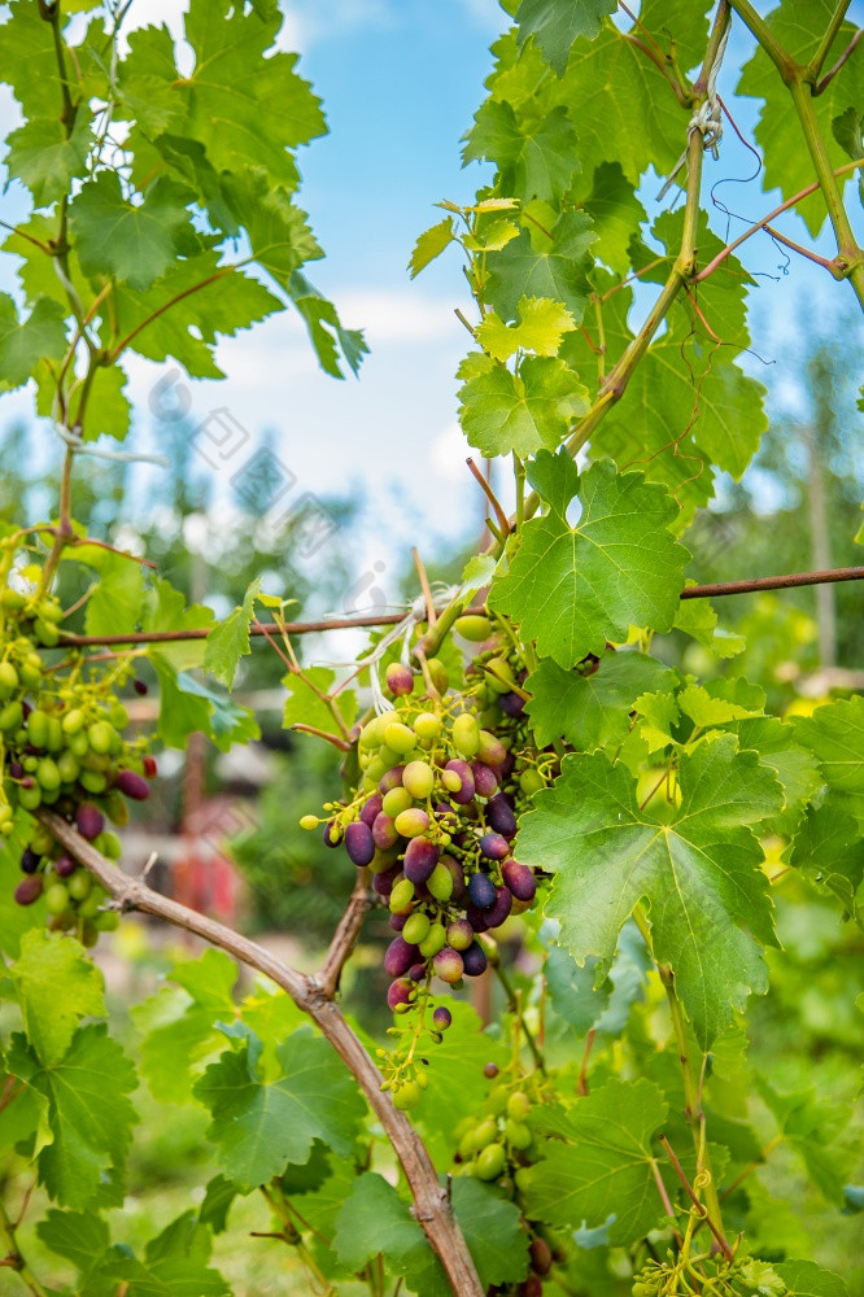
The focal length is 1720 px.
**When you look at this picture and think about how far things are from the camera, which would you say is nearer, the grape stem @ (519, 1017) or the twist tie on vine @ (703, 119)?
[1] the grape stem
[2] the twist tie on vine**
2

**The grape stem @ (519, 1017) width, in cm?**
0.4 cm

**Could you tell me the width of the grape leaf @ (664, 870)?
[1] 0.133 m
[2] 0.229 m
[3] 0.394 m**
1

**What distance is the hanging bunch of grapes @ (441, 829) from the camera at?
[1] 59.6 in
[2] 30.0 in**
2

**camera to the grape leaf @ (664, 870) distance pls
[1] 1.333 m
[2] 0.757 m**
2

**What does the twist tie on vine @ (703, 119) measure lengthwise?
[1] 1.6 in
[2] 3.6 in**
2

